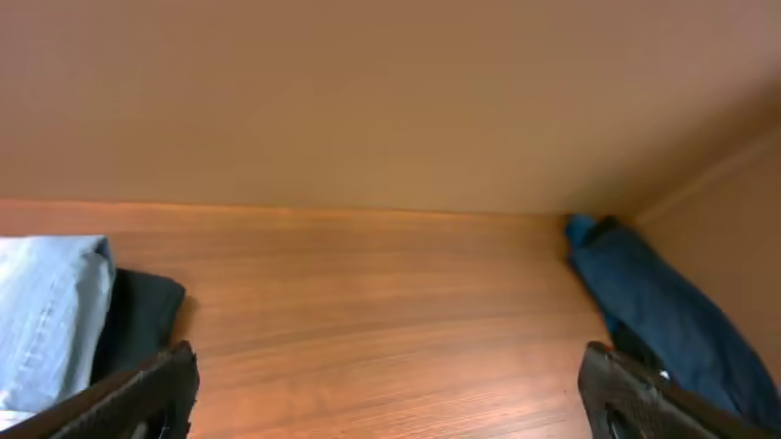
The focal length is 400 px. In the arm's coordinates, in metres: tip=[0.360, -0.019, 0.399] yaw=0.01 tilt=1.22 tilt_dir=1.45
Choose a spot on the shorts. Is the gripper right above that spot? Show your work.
Shorts: at (49, 318)
Where the gripper would land: below the picture
Gap right in the picture: about -0.211 m
Gap up in the picture: about 0.132 m
Picture right, in the arm's axes = (cos(yaw), sin(yaw)) = (cos(0.01), sin(0.01)) = (1.000, 0.010)
Picture up, in the arm's axes = (-sin(yaw), cos(yaw)) = (-0.010, 1.000)
Move = gap right * picture right + gap up * picture up = -0.211 * (1.000, 0.010) + 0.132 * (-0.010, 1.000) = (-0.212, 0.130) m
Target = tip + move = (0.360, -0.019) + (-0.212, 0.130) = (0.148, 0.111) m
Length of the move = sqrt((-0.212)^2 + 0.130^2) = 0.249 m
Lined up (within 0.02 m)? 0.249 >= 0.02, so no
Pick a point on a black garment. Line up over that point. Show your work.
Black garment: at (138, 316)
Where the gripper would land: below the picture
Gap right in the picture: about -0.159 m
Gap up in the picture: about 0.174 m
Picture right, in the arm's axes = (cos(yaw), sin(yaw)) = (cos(0.01), sin(0.01)) = (1.000, 0.010)
Picture up, in the arm's axes = (-sin(yaw), cos(yaw)) = (-0.010, 1.000)
Move = gap right * picture right + gap up * picture up = -0.159 * (1.000, 0.010) + 0.174 * (-0.010, 1.000) = (-0.161, 0.172) m
Target = tip + move = (0.360, -0.019) + (-0.161, 0.172) = (0.199, 0.153) m
Length of the move = sqrt((-0.161)^2 + 0.172^2) = 0.236 m
Lined up already (within 0.02 m)? 0.236 >= 0.02, so no
